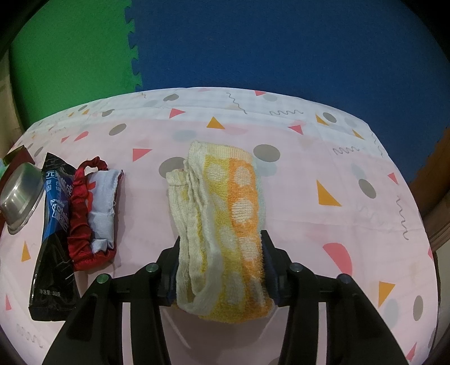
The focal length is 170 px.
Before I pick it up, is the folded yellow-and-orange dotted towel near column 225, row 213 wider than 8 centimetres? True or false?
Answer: false
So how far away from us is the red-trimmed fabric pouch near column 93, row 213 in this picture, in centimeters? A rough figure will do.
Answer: 11
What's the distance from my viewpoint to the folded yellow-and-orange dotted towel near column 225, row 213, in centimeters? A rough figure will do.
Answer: 10
